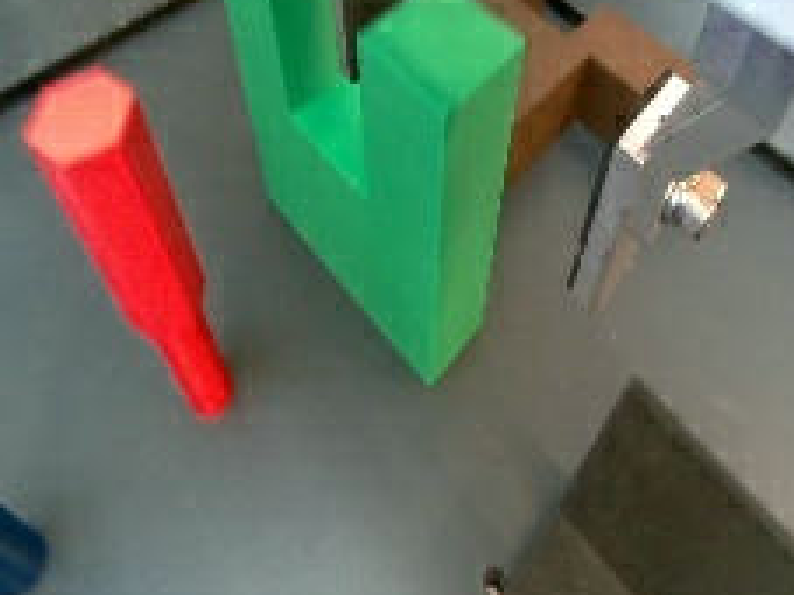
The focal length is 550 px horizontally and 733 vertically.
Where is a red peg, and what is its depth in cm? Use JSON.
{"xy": [89, 134], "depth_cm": 11.5}
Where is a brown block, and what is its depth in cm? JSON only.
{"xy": [599, 75], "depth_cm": 24.9}
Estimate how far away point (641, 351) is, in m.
0.213
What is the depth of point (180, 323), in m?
0.156
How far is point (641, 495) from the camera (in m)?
0.163
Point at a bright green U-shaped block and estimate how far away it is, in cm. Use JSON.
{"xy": [393, 180], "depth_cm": 15.3}
